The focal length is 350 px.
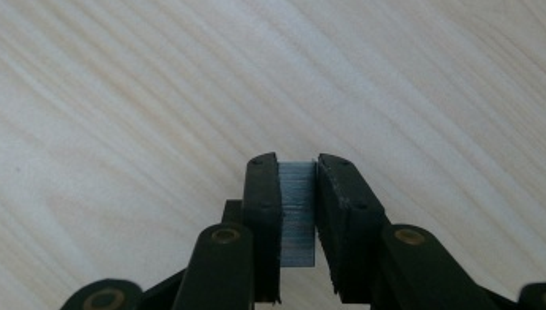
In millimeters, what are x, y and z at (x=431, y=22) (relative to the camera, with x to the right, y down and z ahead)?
(68, -57, 150)

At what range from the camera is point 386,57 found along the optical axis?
5.83 inches

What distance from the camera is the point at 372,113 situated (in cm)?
14.7

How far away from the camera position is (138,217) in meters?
0.140

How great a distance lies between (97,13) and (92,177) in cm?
6.8

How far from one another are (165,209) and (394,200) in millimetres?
96

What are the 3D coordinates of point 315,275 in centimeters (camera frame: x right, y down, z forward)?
(1.8, 5.1, 14.3)

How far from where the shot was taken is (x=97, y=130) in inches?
5.49

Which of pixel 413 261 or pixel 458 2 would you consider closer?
pixel 413 261

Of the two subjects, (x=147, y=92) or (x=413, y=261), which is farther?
(x=147, y=92)

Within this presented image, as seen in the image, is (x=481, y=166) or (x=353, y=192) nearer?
(x=353, y=192)

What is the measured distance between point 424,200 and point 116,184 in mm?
129

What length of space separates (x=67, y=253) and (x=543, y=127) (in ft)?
0.686

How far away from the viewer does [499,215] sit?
5.86 inches

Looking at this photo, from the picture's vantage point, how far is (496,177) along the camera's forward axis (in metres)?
0.149

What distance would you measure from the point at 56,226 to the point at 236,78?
9.6 cm

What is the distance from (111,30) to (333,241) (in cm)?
12.3

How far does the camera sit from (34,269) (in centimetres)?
13.6

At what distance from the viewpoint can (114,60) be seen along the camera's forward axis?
14.1cm

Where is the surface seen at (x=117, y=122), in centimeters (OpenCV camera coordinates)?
(-6.4, -1.3, 14.0)

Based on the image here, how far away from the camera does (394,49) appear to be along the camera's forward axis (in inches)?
5.84
